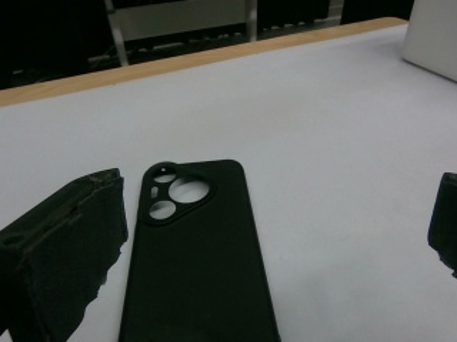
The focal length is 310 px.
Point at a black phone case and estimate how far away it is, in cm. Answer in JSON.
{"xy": [196, 299], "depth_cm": 16.3}
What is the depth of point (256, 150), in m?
0.28
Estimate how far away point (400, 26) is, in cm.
55.6
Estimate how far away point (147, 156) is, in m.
0.27
